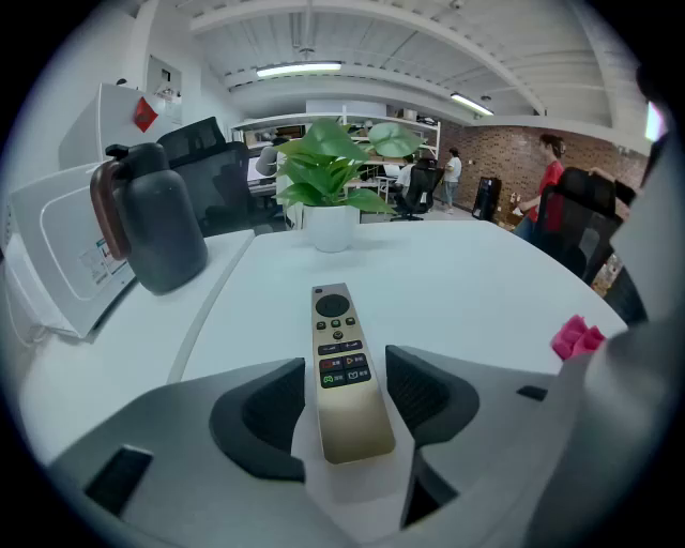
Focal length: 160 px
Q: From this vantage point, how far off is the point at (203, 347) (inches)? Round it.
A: 5
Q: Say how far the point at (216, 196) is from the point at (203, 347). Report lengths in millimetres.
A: 720
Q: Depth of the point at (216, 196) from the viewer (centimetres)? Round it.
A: 56
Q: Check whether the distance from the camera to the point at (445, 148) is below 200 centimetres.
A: No
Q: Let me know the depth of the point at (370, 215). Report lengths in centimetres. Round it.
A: 304
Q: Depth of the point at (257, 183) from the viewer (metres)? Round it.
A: 2.13
